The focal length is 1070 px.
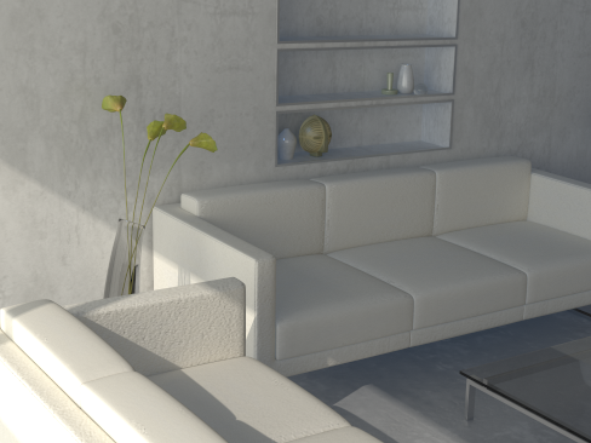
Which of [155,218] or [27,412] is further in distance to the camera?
[155,218]

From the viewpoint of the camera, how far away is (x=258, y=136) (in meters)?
4.38

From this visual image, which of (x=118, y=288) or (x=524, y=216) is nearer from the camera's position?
(x=118, y=288)

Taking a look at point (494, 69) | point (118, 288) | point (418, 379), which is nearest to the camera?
point (118, 288)

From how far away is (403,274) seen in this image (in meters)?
4.10

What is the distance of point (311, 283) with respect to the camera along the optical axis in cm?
395

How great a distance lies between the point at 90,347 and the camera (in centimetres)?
260

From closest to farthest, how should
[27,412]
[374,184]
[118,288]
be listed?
[27,412]
[118,288]
[374,184]

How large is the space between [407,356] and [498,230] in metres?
0.80

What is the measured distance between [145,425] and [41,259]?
76.5 inches

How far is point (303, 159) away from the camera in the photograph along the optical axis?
4.61 meters

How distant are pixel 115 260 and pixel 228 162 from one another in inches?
32.2

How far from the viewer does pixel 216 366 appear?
3.22 meters

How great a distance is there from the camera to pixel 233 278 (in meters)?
3.33

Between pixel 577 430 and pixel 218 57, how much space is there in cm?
198

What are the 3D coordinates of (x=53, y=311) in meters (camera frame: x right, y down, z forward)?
(-0.61, 0.23, 2.84)

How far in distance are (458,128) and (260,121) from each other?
1045 millimetres

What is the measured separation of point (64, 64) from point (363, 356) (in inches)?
58.3

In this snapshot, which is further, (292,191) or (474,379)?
(292,191)

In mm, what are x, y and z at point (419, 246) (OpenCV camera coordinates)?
(518, 104, 4457)

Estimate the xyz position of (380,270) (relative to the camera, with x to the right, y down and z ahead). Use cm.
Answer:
(33, 19, 415)

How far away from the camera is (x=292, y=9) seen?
4.57 metres

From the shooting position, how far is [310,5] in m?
4.61
